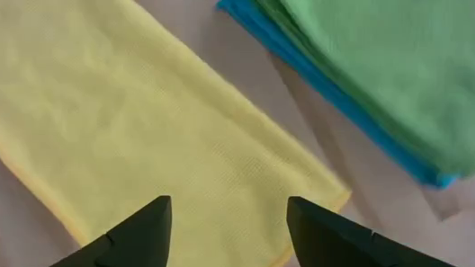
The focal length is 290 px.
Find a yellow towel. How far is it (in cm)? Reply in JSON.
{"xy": [110, 119], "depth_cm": 20.4}
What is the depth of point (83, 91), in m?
0.21
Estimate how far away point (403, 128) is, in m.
0.17
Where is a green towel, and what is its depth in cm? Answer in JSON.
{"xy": [404, 50], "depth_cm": 17.6}
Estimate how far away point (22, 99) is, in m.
0.21
